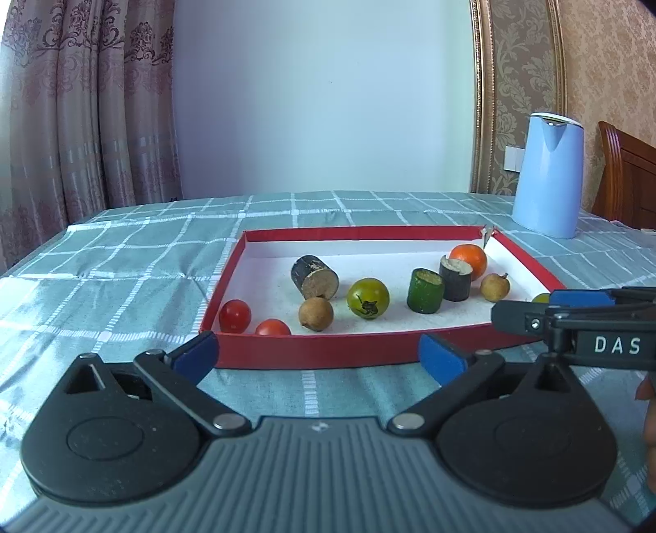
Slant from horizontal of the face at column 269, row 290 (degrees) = 0
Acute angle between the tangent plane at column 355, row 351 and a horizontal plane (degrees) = 84
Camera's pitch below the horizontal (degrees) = 27
